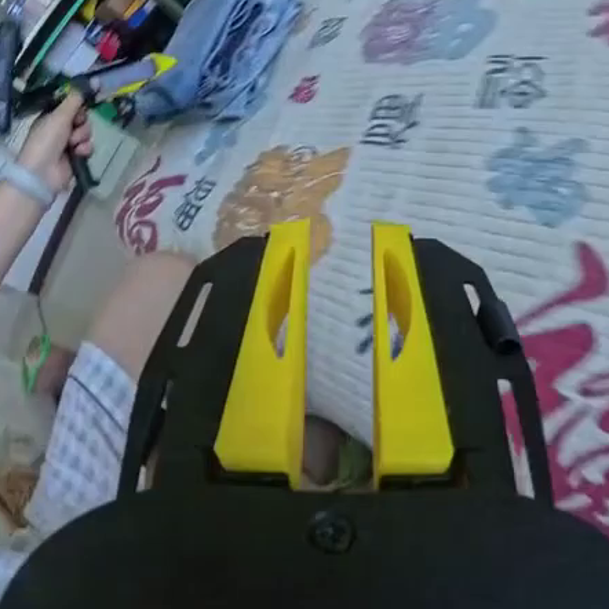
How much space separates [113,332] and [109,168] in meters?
2.519

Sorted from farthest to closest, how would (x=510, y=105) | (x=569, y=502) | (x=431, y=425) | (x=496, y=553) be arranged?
(x=510, y=105) > (x=569, y=502) > (x=431, y=425) > (x=496, y=553)

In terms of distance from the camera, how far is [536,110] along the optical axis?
0.293 meters

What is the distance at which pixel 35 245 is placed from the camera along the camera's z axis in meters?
2.704

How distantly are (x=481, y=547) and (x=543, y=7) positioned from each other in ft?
1.680

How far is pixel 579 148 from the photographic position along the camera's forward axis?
262 millimetres

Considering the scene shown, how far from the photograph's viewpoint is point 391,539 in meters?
0.050

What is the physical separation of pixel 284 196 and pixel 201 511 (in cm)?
44.2

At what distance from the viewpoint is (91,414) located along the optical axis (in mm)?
374

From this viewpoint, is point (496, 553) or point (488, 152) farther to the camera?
point (488, 152)

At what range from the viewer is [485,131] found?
32.2 cm

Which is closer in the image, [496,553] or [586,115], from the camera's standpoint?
[496,553]

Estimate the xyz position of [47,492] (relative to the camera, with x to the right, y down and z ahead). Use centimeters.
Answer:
(-28.4, 21.7, 35.9)

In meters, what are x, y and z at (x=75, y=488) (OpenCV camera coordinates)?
(-0.242, 0.201, 0.354)

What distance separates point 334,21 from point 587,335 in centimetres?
62.0

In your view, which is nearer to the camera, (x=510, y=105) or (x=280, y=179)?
(x=510, y=105)

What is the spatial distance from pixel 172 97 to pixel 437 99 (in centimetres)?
51.1

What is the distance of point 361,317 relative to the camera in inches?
14.06

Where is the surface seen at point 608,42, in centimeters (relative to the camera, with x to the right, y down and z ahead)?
(30.4, -25.0, 24.7)

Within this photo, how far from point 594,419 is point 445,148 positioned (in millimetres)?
279

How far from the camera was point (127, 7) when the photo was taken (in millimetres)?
1954

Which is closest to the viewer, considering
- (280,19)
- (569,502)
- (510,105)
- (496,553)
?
(496,553)

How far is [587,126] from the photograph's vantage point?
0.261 meters
